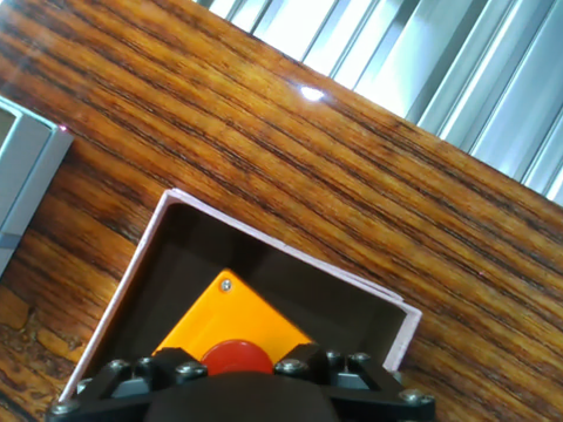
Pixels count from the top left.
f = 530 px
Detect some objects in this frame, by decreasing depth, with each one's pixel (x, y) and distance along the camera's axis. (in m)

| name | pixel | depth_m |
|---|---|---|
| pink open box | [185, 243] | 0.343 |
| orange box with red button | [229, 310] | 0.275 |

